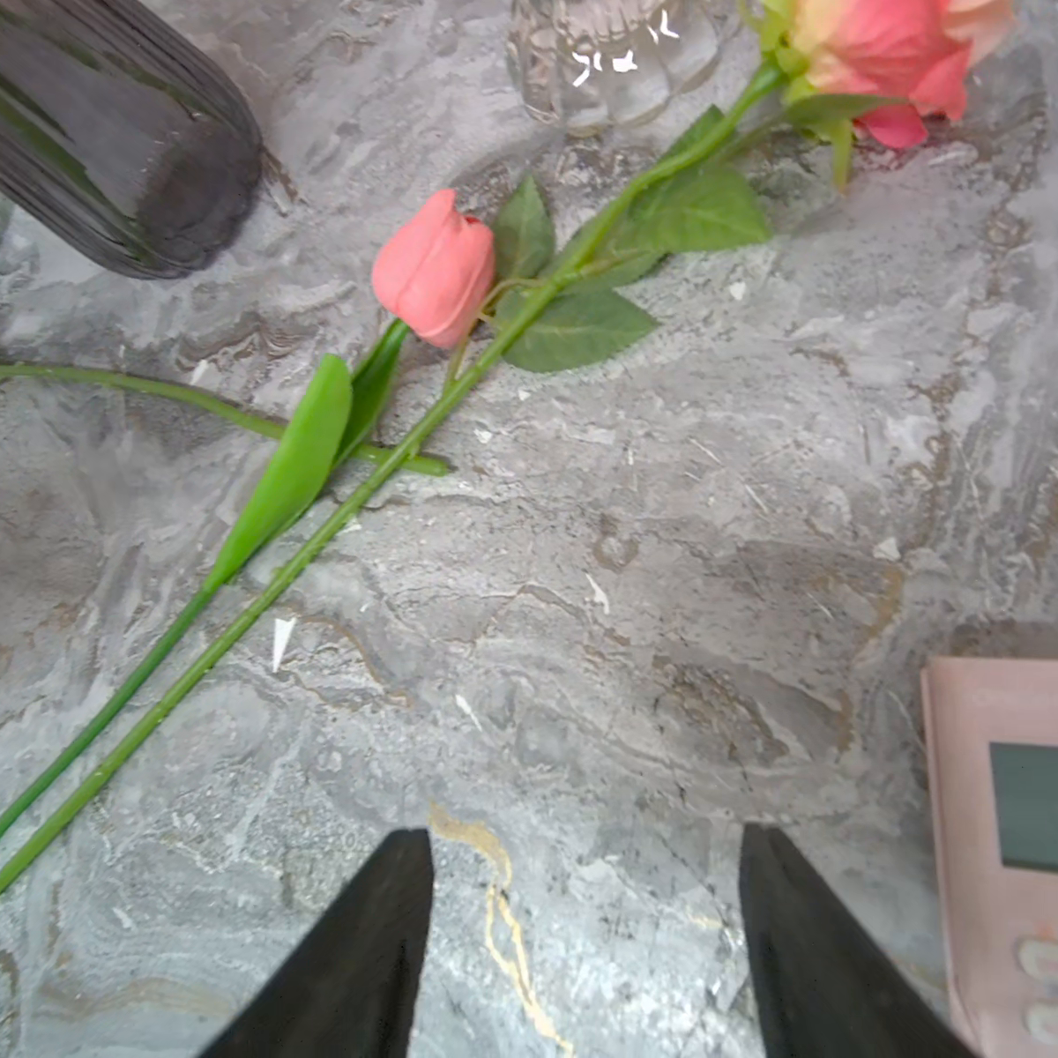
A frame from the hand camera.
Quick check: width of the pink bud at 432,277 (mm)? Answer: 42mm
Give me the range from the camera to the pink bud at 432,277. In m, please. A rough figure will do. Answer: 0.20m
